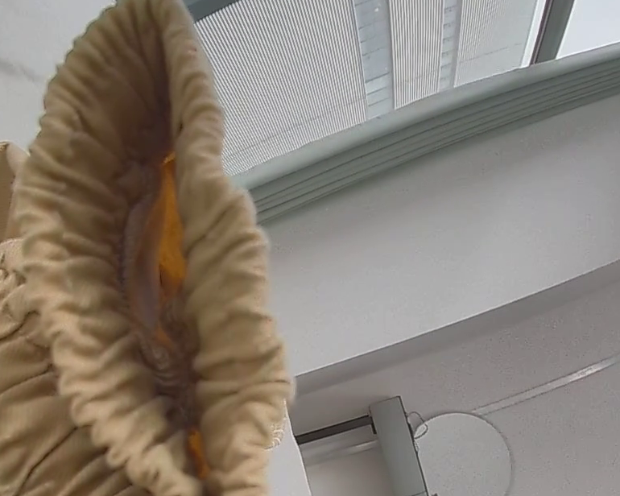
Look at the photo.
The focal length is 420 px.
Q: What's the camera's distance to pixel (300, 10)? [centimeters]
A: Roughly 130.3 centimeters.
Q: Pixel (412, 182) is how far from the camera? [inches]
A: The depth is 80.7 inches.
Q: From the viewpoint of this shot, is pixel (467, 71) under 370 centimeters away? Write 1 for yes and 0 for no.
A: 1
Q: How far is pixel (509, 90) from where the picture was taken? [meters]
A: Maybe 1.818 meters.
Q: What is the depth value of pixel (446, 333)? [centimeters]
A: Pixel (446, 333) sits about 199.3 centimeters away.
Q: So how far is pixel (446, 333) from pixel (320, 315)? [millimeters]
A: Approximately 615 millimeters.
